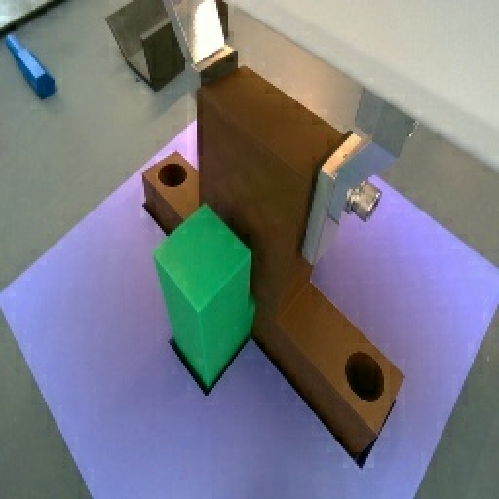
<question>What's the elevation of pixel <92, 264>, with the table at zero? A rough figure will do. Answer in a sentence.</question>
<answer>Relative to the table, the height of pixel <92, 264> is 54 millimeters.</answer>
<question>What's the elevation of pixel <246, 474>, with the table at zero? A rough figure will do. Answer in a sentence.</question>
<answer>Relative to the table, the height of pixel <246, 474> is 54 millimeters.</answer>
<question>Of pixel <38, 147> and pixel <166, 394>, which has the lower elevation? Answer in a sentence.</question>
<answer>Of pixel <38, 147> and pixel <166, 394>, pixel <38, 147> is lower.</answer>
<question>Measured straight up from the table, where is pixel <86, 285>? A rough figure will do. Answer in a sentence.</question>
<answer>Pixel <86, 285> is 54 millimeters above the table.</answer>
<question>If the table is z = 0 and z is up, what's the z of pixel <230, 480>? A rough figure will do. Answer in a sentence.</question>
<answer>Relative to the table, the height of pixel <230, 480> is 54 millimeters.</answer>
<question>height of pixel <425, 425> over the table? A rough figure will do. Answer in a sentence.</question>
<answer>Pixel <425, 425> is 53 millimeters above the table.</answer>
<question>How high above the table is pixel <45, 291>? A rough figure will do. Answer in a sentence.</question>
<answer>Relative to the table, the height of pixel <45, 291> is 55 millimeters.</answer>
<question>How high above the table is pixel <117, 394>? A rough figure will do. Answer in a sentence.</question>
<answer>Pixel <117, 394> is 54 millimeters above the table.</answer>
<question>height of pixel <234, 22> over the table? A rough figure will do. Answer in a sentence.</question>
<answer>Pixel <234, 22> is 0 millimeters above the table.</answer>
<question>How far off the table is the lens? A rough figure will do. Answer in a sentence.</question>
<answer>The camera is 224 millimeters above the table.</answer>
